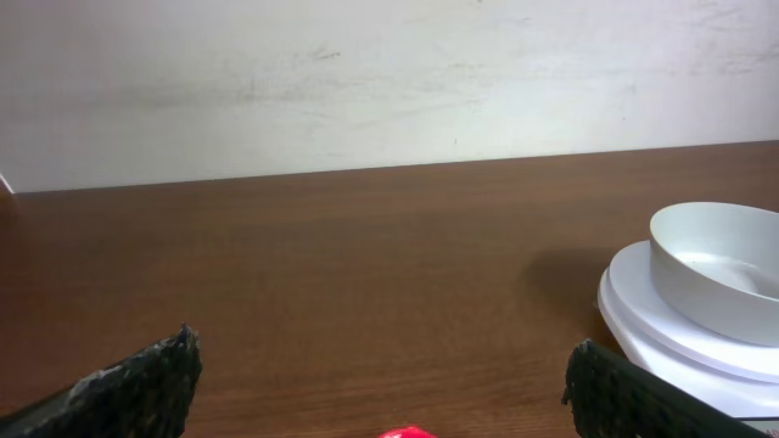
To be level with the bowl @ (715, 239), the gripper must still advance 20.6 cm.
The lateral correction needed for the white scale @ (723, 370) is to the right.
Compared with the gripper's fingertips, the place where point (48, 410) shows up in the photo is lower.
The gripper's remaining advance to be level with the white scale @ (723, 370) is 10.9 cm.
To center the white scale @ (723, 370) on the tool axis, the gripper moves 21.0 cm to the right and 12.1 cm down.
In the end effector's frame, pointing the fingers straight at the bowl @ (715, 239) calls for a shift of 26.2 cm to the right and 8.0 cm down.
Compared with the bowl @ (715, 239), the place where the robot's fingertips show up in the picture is lower.
